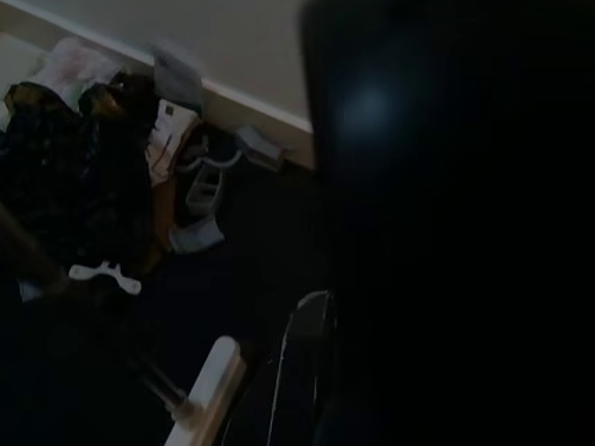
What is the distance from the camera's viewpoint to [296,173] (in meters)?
0.825

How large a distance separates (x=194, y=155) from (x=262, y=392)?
789 mm

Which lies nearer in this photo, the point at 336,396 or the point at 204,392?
the point at 336,396

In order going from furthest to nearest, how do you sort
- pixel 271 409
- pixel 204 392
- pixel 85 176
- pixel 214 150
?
pixel 214 150, pixel 85 176, pixel 204 392, pixel 271 409

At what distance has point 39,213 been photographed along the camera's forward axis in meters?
0.750

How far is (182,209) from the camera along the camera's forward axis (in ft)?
2.609

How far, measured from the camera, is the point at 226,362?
0.629 m

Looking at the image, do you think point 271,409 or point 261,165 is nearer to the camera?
point 271,409

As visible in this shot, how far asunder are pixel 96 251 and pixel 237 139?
24.8 centimetres

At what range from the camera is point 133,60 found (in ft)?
2.805

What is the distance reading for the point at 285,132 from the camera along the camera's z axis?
2.595 feet

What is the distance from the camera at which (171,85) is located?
0.837 meters

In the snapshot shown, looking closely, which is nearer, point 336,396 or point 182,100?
point 336,396

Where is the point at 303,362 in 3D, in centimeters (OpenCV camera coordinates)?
(0.1, 2.0, 8.1)

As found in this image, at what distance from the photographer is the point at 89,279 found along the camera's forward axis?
0.731m

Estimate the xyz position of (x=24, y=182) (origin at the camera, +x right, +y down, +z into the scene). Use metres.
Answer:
(-0.348, -0.053, 0.749)

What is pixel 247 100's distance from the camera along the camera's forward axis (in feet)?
2.605

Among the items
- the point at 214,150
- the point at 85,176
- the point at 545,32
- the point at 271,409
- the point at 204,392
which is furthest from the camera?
the point at 214,150

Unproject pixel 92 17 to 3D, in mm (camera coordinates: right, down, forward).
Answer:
(-304, -306, 853)

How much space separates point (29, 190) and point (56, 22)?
31.4 cm

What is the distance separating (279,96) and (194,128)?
0.525 feet

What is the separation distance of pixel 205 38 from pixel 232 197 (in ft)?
0.716

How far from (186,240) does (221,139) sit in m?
0.171
